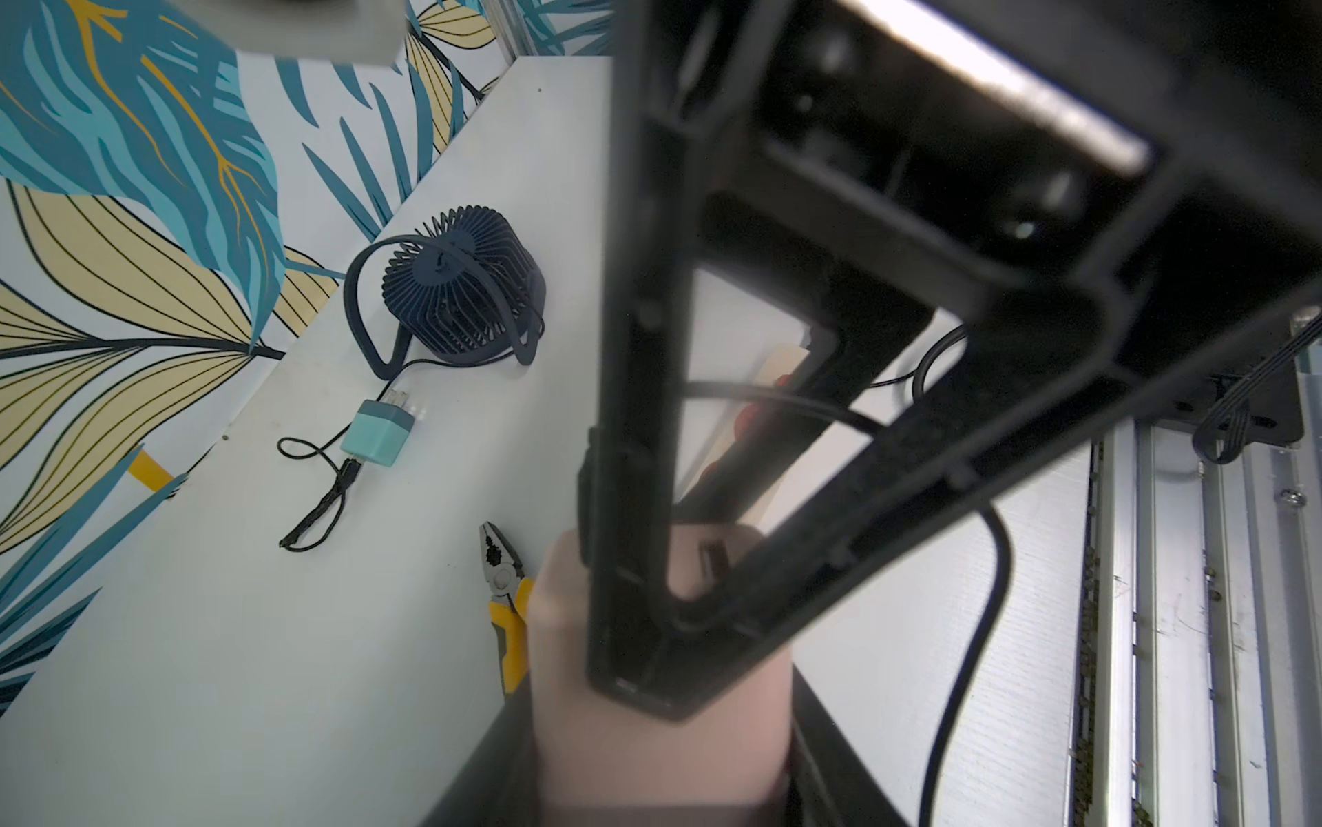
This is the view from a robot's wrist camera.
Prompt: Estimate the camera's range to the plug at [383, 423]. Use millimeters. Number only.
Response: 391

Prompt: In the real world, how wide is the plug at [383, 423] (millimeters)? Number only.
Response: 46

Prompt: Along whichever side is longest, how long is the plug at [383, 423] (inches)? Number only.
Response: 2.7

